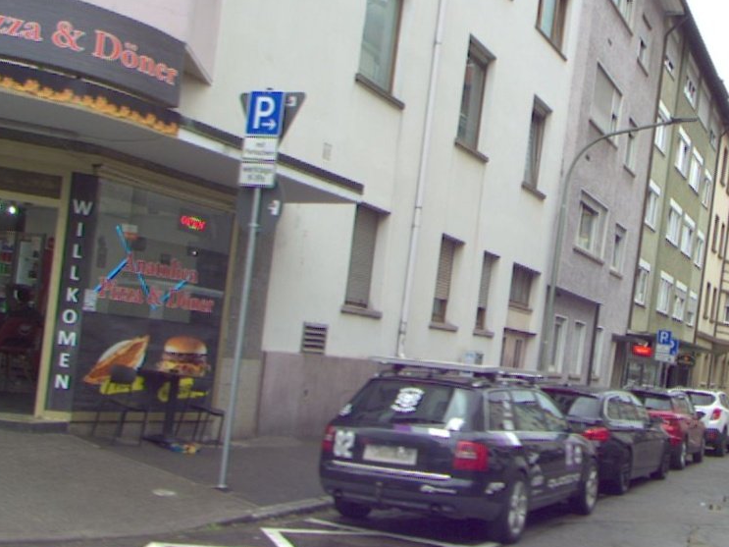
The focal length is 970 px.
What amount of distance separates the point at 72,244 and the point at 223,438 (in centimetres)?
315

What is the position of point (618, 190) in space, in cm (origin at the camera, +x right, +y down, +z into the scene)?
(737, -231, 2762)

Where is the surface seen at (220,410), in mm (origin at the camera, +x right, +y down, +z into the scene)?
(-1695, 1588, 11687)

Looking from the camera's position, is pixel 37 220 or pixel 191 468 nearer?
pixel 191 468

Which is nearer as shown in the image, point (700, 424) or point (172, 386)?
point (172, 386)

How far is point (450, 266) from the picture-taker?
18737 millimetres

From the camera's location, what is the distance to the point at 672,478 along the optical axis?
632 inches

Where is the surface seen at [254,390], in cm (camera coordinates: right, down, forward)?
(-141, 149, 1284)

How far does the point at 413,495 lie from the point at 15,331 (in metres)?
7.10

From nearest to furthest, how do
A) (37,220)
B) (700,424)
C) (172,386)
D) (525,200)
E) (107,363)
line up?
(107,363)
(172,386)
(37,220)
(700,424)
(525,200)

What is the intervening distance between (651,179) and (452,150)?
16887mm

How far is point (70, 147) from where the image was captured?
10.4m

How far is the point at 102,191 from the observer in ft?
39.1

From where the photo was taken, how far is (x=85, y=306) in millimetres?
10406

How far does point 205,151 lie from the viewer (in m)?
9.88

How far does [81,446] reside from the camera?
9869 mm

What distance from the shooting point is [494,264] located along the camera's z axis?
20498 mm

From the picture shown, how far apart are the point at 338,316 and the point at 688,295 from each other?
97.0ft

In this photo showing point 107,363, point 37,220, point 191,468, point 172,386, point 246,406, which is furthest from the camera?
point 37,220

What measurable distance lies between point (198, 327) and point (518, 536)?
192 inches

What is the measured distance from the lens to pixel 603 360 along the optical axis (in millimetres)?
29286

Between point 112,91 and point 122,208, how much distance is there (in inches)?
170
